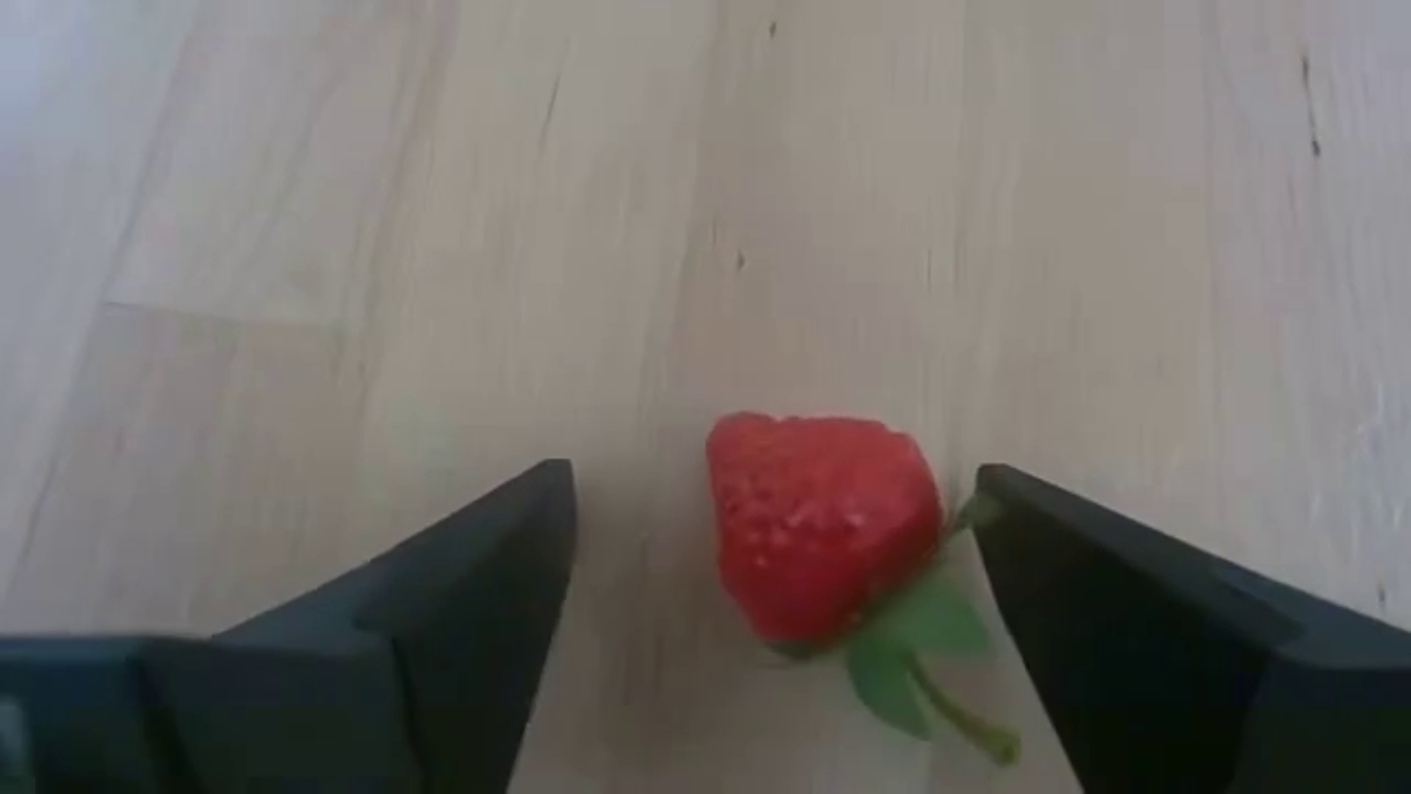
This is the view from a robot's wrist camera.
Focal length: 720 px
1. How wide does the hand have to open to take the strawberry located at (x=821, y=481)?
About 3.1 cm
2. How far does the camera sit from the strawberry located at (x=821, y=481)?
About 9.7 cm
